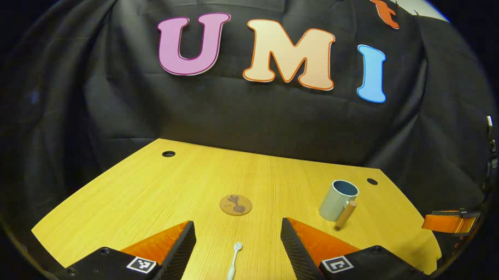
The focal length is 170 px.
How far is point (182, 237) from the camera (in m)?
0.110
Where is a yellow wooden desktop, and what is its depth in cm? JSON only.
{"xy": [152, 194], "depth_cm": 40.8}
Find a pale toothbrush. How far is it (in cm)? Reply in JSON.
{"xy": [230, 275], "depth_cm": 21.8}
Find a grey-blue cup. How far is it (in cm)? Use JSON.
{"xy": [338, 201], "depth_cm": 33.1}
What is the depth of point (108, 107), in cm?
59.9
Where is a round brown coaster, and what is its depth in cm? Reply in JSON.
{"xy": [235, 204], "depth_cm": 41.0}
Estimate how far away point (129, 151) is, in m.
0.712
